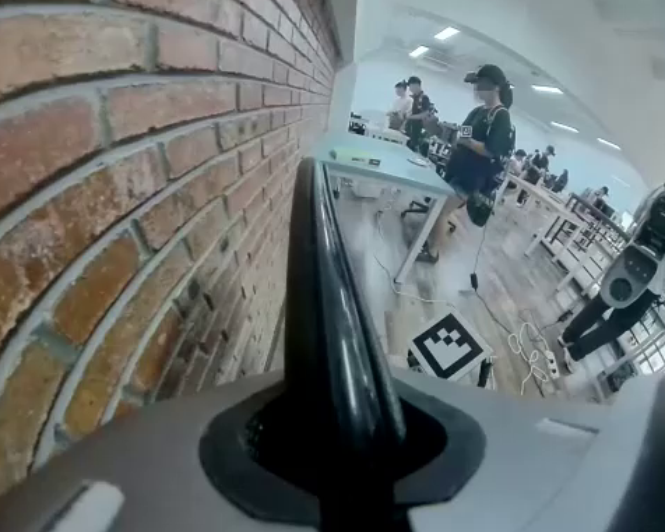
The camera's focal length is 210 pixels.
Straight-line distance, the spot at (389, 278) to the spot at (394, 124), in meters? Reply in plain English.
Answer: The estimated distance from the spot at (394, 124) to the spot at (389, 278) is 2.80 m.
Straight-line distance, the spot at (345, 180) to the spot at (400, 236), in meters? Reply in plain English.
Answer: The estimated distance from the spot at (400, 236) to the spot at (345, 180) is 1.32 m.
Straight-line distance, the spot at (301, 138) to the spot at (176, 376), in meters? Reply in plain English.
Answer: The estimated distance from the spot at (176, 376) to the spot at (301, 138) is 0.93 m.
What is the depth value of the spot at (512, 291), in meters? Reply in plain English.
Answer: The spot at (512, 291) is at a depth of 1.65 m.
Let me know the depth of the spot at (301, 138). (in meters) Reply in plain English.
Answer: The camera's distance to the spot at (301, 138) comes out to 0.84 m.
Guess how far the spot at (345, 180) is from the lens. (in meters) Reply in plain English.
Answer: The spot at (345, 180) lies at roughly 2.83 m from the camera.
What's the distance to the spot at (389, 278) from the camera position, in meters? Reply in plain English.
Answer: The estimated depth of the spot at (389, 278) from the camera is 1.54 m.
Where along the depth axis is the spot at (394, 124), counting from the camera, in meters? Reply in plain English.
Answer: The camera's distance to the spot at (394, 124) comes out to 2.93 m.
